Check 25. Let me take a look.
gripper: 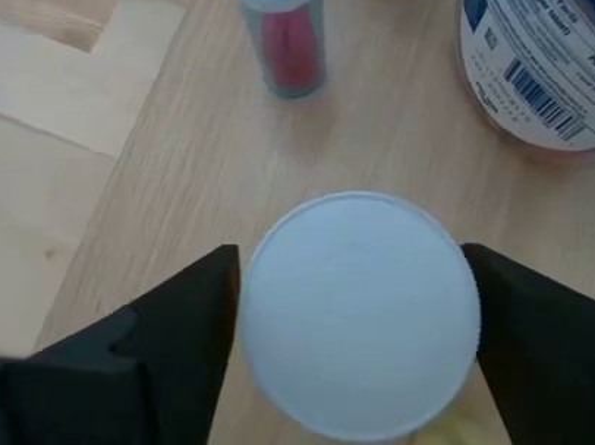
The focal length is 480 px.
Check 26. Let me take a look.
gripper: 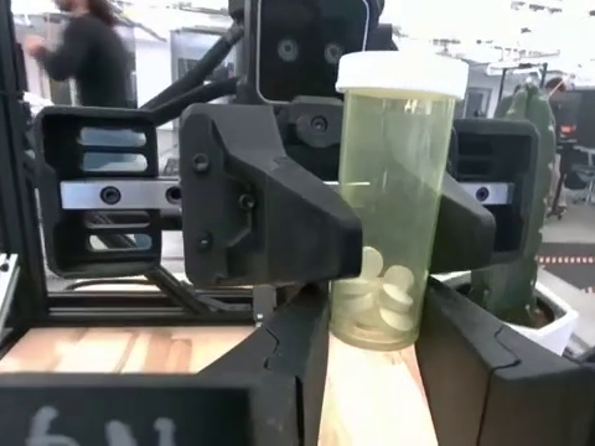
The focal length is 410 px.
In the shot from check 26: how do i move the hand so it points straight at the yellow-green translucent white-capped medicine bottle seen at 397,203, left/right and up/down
Approximately 0.004m to the right and 0.030m up.

